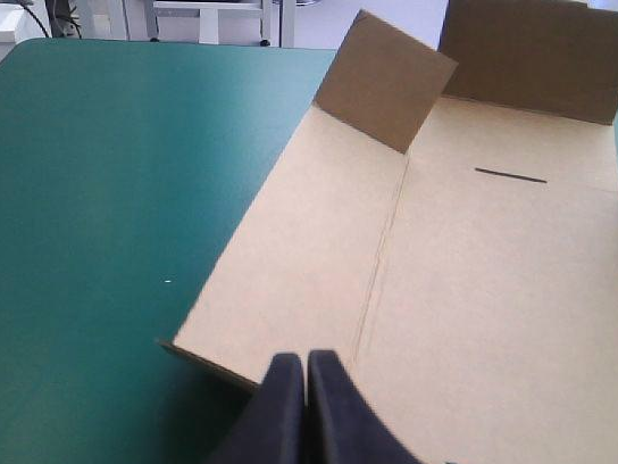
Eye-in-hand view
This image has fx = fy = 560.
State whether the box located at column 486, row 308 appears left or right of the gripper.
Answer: right
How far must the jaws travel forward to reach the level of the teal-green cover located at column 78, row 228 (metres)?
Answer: 0.308
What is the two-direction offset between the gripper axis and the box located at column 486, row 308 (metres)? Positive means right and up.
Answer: 0.110, -0.081
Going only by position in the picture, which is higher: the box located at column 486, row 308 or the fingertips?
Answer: the box located at column 486, row 308
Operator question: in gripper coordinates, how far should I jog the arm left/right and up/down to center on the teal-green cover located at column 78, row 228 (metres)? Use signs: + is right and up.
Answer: -0.168, -0.069
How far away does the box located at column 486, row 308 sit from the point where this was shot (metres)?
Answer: 0.333
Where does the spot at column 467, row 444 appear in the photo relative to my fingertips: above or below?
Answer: below
